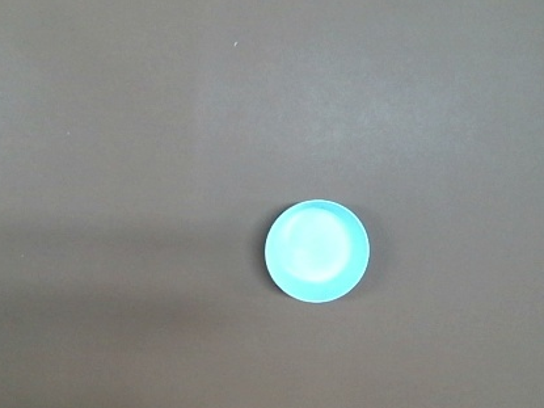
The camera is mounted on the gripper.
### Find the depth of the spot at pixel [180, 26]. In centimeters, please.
about 61.3cm

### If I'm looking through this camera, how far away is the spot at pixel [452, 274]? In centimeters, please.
about 64.6cm

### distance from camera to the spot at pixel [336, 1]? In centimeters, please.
about 61.5cm

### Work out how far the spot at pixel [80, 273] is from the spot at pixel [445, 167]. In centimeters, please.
about 47.6cm

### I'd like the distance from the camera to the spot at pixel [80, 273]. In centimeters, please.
about 63.7cm

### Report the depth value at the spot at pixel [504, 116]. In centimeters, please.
about 63.0cm

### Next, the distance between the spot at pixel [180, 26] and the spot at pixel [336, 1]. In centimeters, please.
about 18.6cm

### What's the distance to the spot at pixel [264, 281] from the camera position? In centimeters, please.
about 64.2cm

